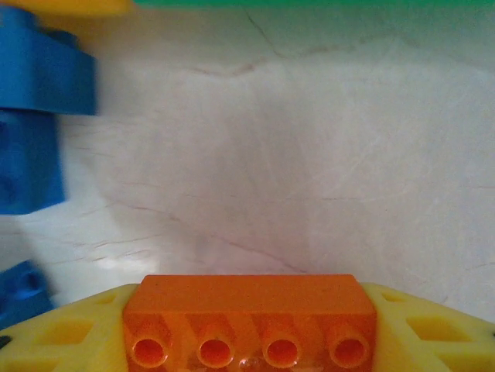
To crop away whatever lies beyond the blue brick near (47, 75), on the side opposite the long orange lego near (265, 322), which edge of the image would you trim, left or right? -> left
Using top-left origin pixel coordinates, which of the long orange lego near (265, 322) or the blue brick near (47, 75) has the minimum vertical coordinate? -> the blue brick
In OpenGL-style texture coordinates with v = 0 at the bottom of the image, which has the smaller v, the blue brick near (47, 75) or the long orange lego near (265, 322)? -> the long orange lego
When the blue brick near (47, 75) and the long orange lego near (265, 322) are slid together sideways, which edge of the long orange lego near (265, 322) makes contact, right or left? -> left
